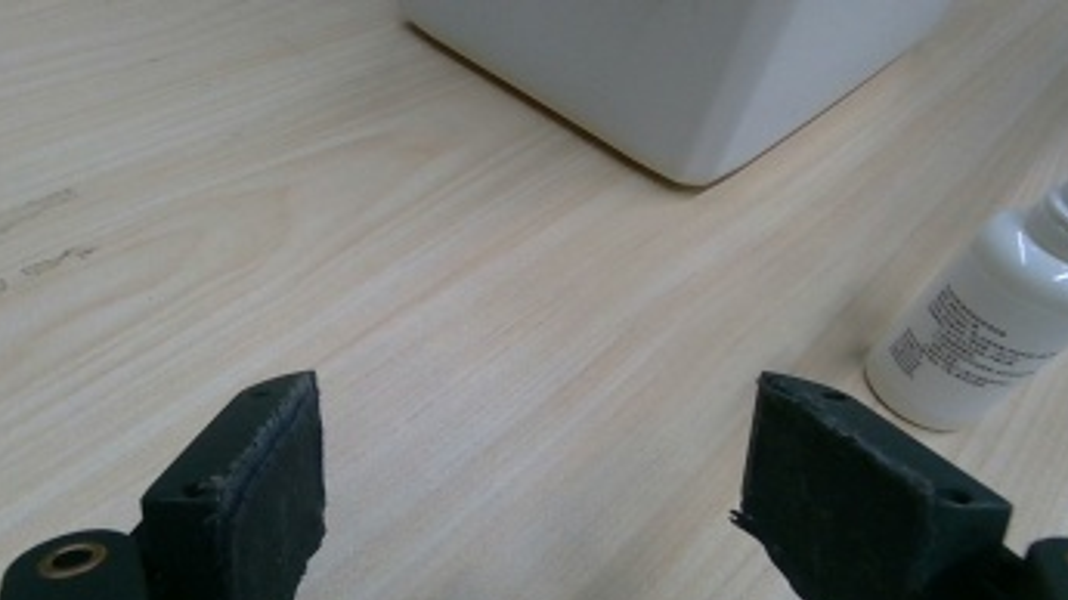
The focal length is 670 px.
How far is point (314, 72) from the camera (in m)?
0.253
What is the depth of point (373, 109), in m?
0.241
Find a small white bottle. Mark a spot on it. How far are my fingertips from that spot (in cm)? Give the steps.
Where the fingertips would meet: pixel (534, 415), depth ≈ 11.4 cm
Small white bottle: pixel (1035, 282), depth ≈ 14.0 cm
Forward = object depth - fingertip depth = 14.0 - 11.4 = 2.6 cm
Right of the fingertips ≈ 10.8 cm
Down from the fingertips ≈ -2.6 cm
Total distance = √(forward² + right² + down²) = √(2.6² + 10.8² + (-2.6)²) = 11.4 cm
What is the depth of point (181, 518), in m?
0.066
